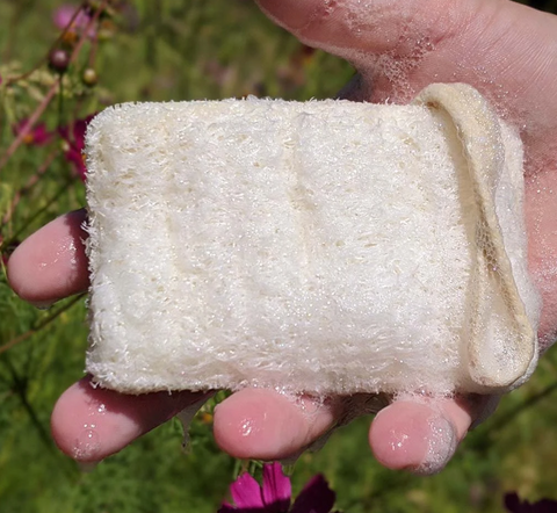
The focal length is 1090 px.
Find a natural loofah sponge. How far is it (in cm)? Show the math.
Pixel: (309, 245)
Endpoints: (89, 241), (525, 252)
Span in the image = sqrt((525 - 89)^2 + (252 - 241)^2) = 436 px
Real span ≈ 11.0 cm
Distance = focal length * real span / span in the image = 1090 * 11.0 / 436 = 27.5 cm
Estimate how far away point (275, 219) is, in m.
0.275
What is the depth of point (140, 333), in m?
0.266
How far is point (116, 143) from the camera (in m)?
0.274
